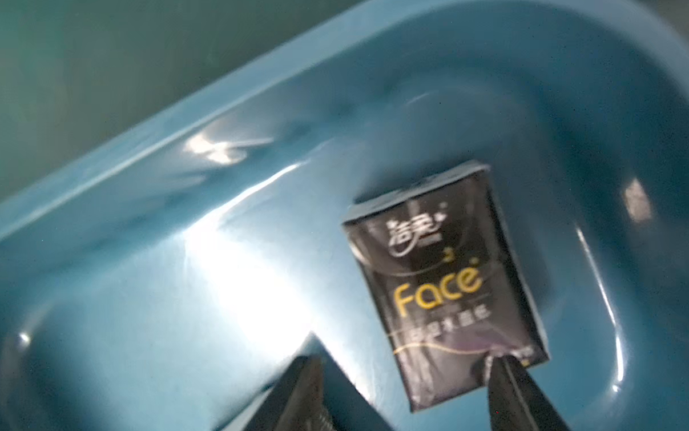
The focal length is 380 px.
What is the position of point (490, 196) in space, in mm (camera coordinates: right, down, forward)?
(46, -6, 115)

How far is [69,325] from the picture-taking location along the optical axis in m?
0.173

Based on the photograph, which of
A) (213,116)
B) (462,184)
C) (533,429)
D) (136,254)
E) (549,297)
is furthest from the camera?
(136,254)

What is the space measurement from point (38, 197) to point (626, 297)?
0.184 meters

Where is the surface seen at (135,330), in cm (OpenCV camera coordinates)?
(-8.3, 4.2, 17.0)

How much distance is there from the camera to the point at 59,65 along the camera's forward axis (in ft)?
0.499

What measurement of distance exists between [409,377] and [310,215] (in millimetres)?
63

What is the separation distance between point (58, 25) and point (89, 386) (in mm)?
131

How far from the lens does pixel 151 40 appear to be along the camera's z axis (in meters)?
0.145

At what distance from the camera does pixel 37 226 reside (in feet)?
0.356

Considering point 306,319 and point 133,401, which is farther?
point 133,401

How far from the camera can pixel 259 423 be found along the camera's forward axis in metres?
0.087

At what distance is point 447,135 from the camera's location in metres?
0.137

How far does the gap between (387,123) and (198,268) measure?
0.090 metres

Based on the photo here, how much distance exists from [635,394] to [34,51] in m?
0.257

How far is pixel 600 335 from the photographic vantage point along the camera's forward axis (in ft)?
0.472

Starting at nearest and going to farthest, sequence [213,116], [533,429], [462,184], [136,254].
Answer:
[533,429], [213,116], [462,184], [136,254]

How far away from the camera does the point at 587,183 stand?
128mm

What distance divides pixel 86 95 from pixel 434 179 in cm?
13.4

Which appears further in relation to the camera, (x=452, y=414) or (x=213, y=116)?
(x=452, y=414)

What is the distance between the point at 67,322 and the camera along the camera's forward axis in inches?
6.81

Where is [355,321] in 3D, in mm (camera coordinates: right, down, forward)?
(5, 37, 153)

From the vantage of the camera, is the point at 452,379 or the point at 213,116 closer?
the point at 213,116
